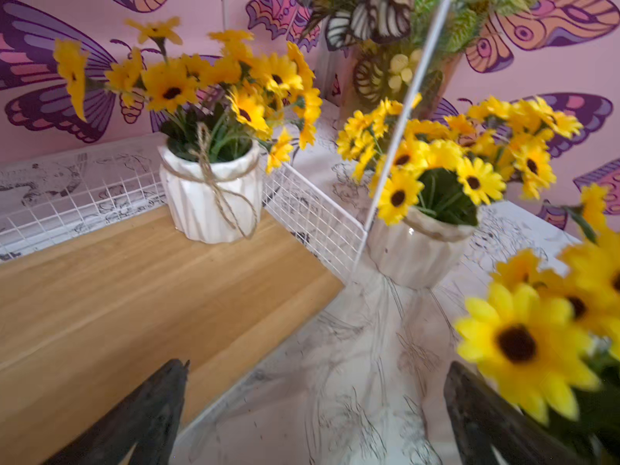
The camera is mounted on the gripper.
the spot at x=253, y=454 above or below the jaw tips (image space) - Below.
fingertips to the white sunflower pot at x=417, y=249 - 178 mm.
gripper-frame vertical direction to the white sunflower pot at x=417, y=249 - Down.
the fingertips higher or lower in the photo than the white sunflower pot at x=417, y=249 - Lower.
